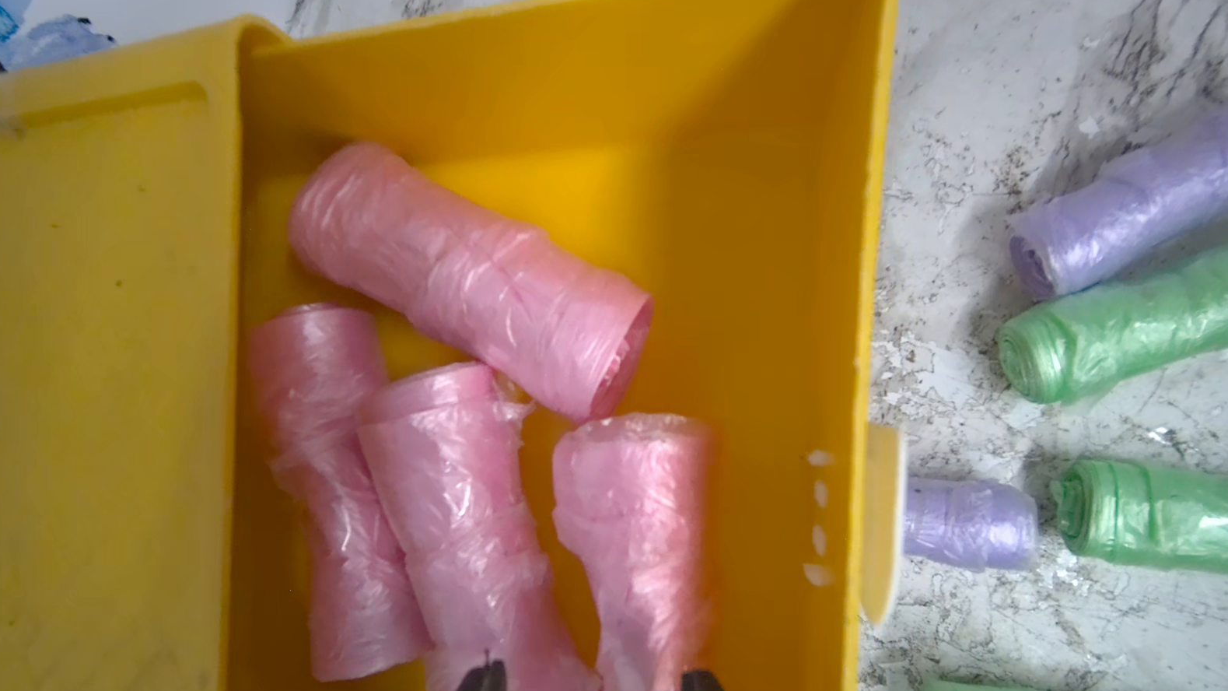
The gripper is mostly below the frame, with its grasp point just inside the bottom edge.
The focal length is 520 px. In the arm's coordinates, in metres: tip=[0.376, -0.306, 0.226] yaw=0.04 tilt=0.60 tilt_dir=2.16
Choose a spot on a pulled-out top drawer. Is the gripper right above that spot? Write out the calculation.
Pulled-out top drawer: at (871, 160)
Spot straight below the gripper: (614, 642)
Offset right in the image ≈ 0.048 m
Offset up in the image ≈ 0.083 m
Image right, in the arm's axes = (cos(yaw), sin(yaw)) = (cos(0.04), sin(0.04)) = (0.999, 0.040)
Image up, in the arm's axes = (-sin(yaw), cos(yaw)) = (-0.040, 0.999)
Move = offset right × image right + offset up × image up = 0.048 × (0.999, 0.040) + 0.083 × (-0.040, 0.999) = (0.045, 0.085) m
Target = tip + move = (0.376, -0.306) + (0.045, 0.085) = (0.421, -0.221) m
Distance to move = √(0.045² + 0.085²) = 0.096 m
Lined up (within 0.02 m)? 0.096 ≥ 0.02, so no
